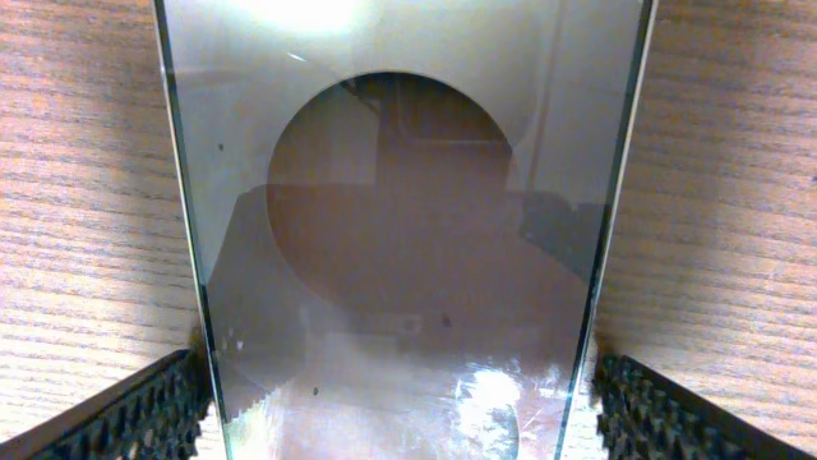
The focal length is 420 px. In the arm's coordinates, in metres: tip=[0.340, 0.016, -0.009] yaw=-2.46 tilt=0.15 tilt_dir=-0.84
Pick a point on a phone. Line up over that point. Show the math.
Phone: pixel (397, 230)
Where the gripper would land: (407, 377)
Error right in the picture ≈ -0.002 m
Error up in the picture ≈ 0.035 m
Picture right, in the arm's axes = (cos(yaw), sin(yaw)) = (cos(-2.46), sin(-2.46)) = (-0.777, -0.630)
Picture up, in the arm's axes = (-sin(yaw), cos(yaw)) = (0.630, -0.777)
Move = error right × picture right + error up × picture up = -0.002 × (-0.777, -0.630) + 0.035 × (0.630, -0.777) = (0.024, -0.026) m
Target = tip + move = (0.340, 0.016) + (0.024, -0.026) = (0.364, -0.010) m
Distance to move = √(0.024² + (-0.026)²) = 0.035 m
Lined up before moving (within 0.02 m)? 0.035 ≥ 0.02, so no
